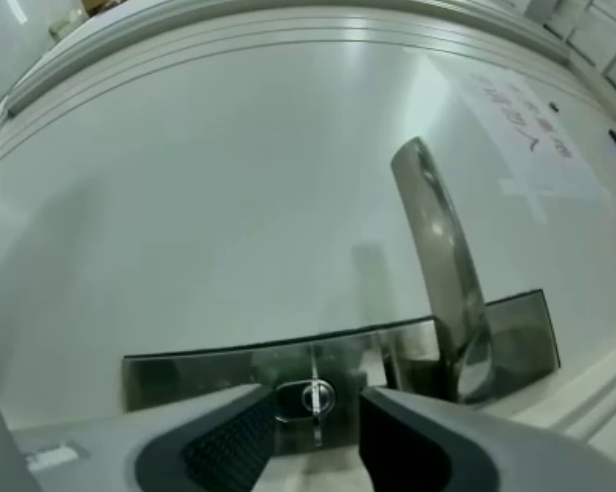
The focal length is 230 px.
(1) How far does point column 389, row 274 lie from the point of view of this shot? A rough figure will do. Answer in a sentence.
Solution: Point column 389, row 274 sits about 6 in away.
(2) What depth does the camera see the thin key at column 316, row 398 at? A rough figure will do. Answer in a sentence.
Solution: I'd say 5 in.
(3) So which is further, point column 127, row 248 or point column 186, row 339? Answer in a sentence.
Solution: Point column 127, row 248 is the farther one.
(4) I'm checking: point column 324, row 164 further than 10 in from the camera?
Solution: no
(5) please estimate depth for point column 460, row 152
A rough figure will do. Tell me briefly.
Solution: 8 in.
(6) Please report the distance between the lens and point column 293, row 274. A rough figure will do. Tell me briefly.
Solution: About 6 in from the camera.
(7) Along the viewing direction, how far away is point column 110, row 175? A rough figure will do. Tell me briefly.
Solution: Approximately 8 in.
